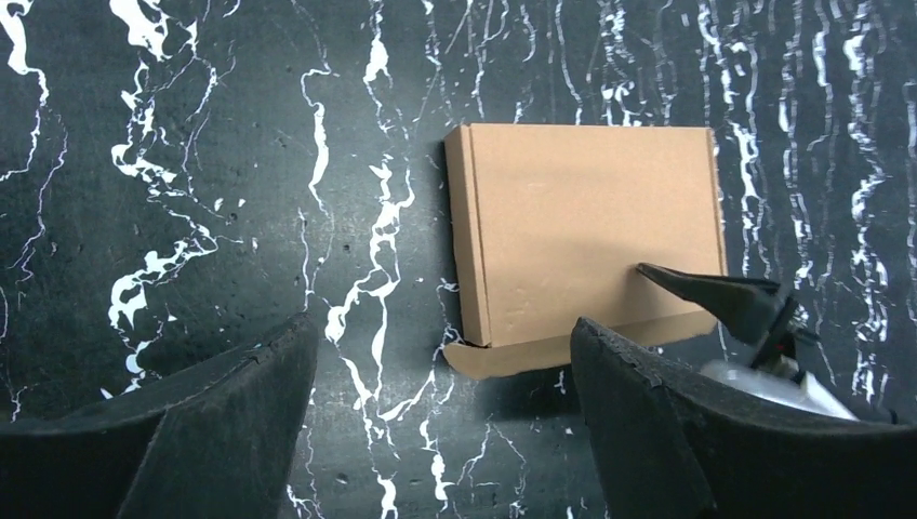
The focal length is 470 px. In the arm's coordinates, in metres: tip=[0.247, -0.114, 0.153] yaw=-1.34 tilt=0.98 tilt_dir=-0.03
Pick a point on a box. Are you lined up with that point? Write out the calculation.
Box: at (581, 200)
Where the gripper would land if it went straight down: (361, 305)
Gap right in the image ≈ 0.134 m
Gap up in the image ≈ 0.066 m
Image right, in the arm's axes = (cos(yaw), sin(yaw)) = (cos(-1.34), sin(-1.34)) = (0.229, -0.973)
Image up, in the arm's axes = (-sin(yaw), cos(yaw)) = (0.973, 0.229)
Move = gap right * image right + gap up * image up = 0.134 * (0.229, -0.973) + 0.066 * (0.973, 0.229) = (0.095, -0.115) m
Target = tip + move = (0.247, -0.114) + (0.095, -0.115) = (0.342, -0.229) m
Length of the move = sqrt(0.095^2 + (-0.115)^2) = 0.149 m
Lined up (within 0.02 m)? 0.149 >= 0.02, so no
